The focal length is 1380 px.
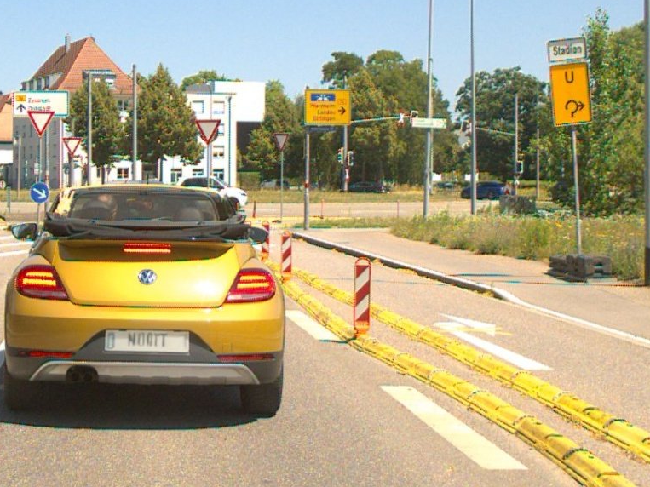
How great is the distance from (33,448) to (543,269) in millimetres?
16440

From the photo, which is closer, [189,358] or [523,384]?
[189,358]

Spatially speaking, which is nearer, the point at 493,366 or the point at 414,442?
the point at 414,442

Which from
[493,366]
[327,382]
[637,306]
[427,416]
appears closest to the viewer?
[427,416]

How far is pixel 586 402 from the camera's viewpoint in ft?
30.9

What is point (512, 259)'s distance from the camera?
25.7 meters

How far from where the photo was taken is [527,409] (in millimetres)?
9274

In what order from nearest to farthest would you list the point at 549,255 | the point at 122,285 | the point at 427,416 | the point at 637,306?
the point at 122,285, the point at 427,416, the point at 637,306, the point at 549,255

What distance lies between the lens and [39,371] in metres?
8.01

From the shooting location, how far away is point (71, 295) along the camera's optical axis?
8017mm

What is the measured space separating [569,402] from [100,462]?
145 inches

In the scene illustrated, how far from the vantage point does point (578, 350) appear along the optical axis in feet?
42.9

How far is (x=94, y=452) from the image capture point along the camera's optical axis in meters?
7.55

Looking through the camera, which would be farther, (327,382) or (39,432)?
(327,382)

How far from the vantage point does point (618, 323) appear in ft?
51.8

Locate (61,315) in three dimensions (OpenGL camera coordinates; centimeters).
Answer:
(-153, -41, -792)

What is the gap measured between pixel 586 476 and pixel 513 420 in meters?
1.56

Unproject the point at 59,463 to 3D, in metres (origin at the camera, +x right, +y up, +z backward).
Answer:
(-1.41, -1.12, -7.27)

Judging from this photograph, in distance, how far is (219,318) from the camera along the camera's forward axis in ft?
26.4

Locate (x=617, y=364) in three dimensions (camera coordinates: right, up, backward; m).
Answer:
(2.42, -0.97, -12.01)

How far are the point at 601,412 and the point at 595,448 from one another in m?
0.83

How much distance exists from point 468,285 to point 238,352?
13.4 meters

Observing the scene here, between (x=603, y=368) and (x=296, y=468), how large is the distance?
16.8 ft
